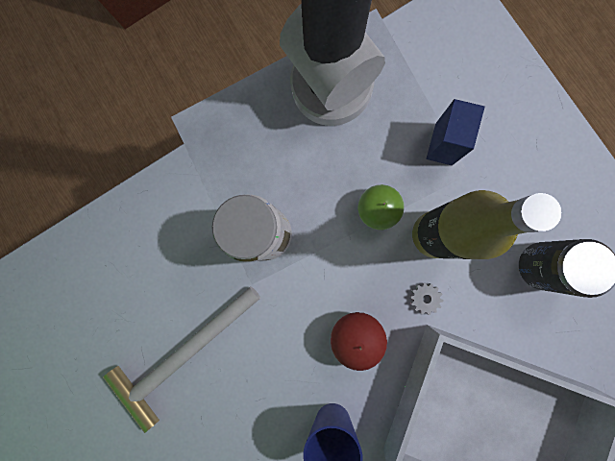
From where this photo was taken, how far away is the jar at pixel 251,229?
0.458 meters
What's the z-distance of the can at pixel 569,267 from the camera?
0.467 meters
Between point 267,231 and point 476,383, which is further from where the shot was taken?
Point 476,383
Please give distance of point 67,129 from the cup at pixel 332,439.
1.721 meters
